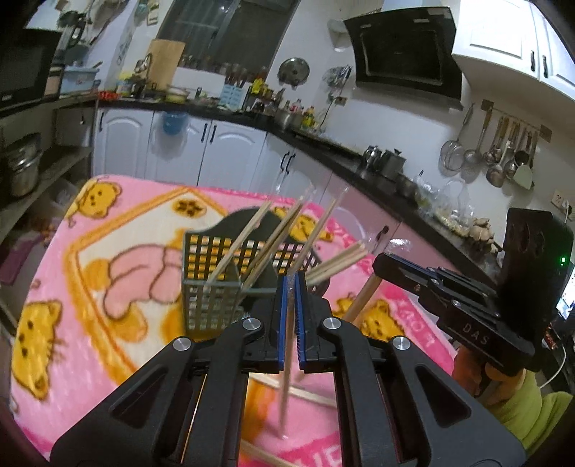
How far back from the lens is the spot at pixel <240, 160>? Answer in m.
1.531 m from the camera.
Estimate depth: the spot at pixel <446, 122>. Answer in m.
Approximately 0.881 m.
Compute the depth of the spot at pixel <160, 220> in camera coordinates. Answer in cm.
Its depth is about 42.9 cm.
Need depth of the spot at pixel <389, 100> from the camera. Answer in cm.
About 121.8 cm.
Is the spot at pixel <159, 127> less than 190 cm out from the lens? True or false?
True.
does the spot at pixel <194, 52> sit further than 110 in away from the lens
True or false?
False.
